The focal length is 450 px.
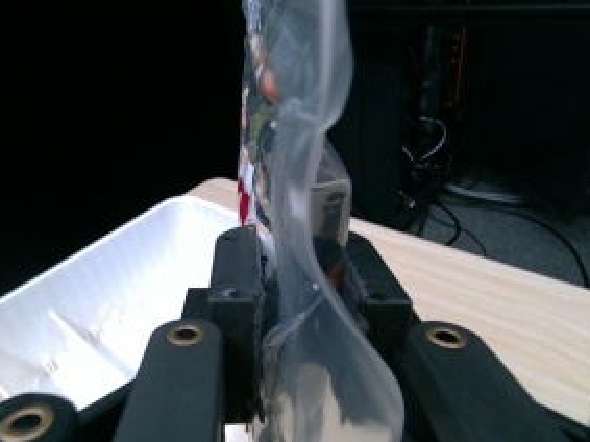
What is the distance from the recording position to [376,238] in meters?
0.523

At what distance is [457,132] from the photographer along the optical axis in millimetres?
1763

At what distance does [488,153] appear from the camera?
1764mm

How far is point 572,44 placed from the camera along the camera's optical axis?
1300 millimetres

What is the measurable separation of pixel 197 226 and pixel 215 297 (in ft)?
1.379

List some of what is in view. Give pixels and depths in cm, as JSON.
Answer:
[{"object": "tray", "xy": [11, 328], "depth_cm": 36.0}, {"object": "grip", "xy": [238, 286], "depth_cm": 8.0}]

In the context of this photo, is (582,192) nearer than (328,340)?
No

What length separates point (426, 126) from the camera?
172.5 centimetres

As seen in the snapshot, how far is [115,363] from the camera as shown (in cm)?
38.9

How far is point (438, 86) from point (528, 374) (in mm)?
1517

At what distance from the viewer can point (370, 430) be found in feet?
0.241

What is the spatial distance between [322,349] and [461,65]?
1854 millimetres

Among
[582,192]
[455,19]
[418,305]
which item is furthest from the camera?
[582,192]

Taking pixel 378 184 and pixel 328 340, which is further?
pixel 378 184

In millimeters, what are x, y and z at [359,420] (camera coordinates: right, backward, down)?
(10, -74, 32)

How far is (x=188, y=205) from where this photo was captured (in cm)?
48.4

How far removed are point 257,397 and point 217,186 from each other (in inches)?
23.92

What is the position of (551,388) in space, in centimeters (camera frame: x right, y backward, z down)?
(18.6, -35.0, 12.3)
